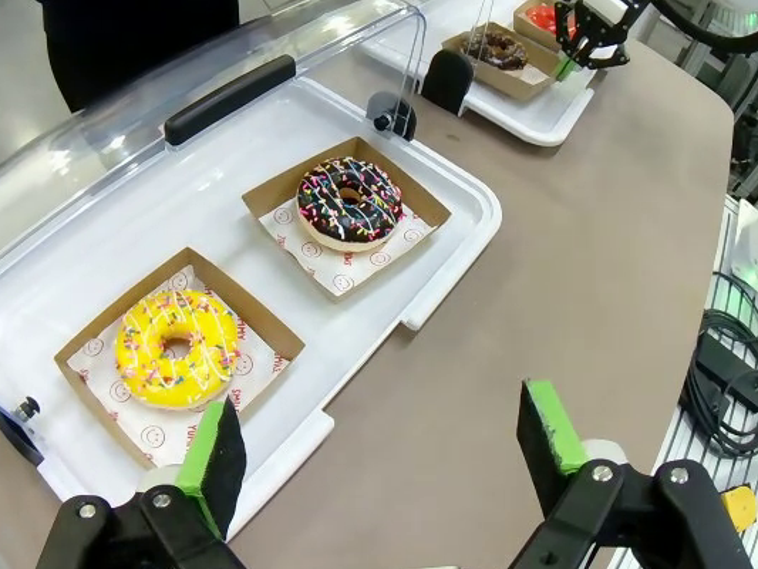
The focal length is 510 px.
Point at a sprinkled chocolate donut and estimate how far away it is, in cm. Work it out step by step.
Location: (350, 206)
Edges: (315, 169), (384, 238)
Apparent span = sqrt((384 - 315)^2 + (238 - 169)^2) = 98 px
Actual span: about 8.8 cm
Distance from the camera = focal length * actual span / apparent span = 510 * 8.8 / 98 = 45.8 cm
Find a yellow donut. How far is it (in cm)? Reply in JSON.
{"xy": [192, 317], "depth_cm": 35.8}
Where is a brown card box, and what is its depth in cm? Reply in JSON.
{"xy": [243, 303], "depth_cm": 38.7}
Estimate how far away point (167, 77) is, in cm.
29.5
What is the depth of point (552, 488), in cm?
10.0
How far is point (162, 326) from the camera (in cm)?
35.2
